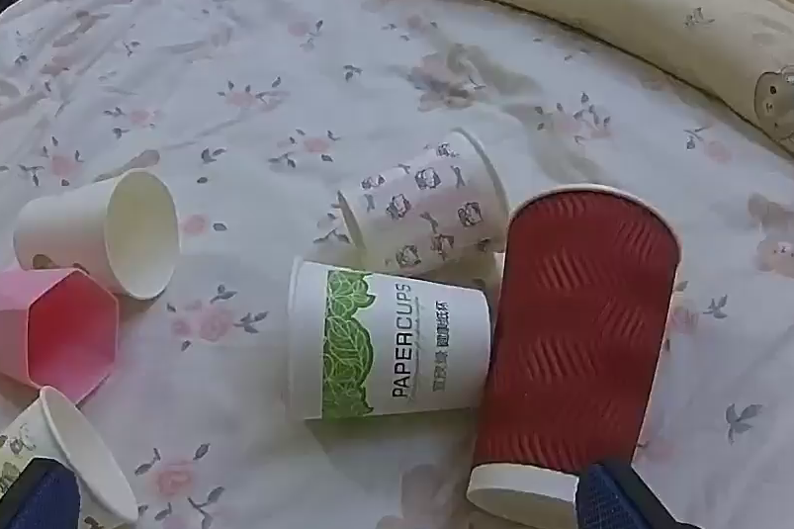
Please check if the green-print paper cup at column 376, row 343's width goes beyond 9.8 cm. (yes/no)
no
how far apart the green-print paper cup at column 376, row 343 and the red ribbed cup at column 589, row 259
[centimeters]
9
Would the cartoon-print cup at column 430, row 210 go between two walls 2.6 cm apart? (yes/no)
no
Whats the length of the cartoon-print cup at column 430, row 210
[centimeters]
8
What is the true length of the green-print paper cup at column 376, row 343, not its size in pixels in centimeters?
8
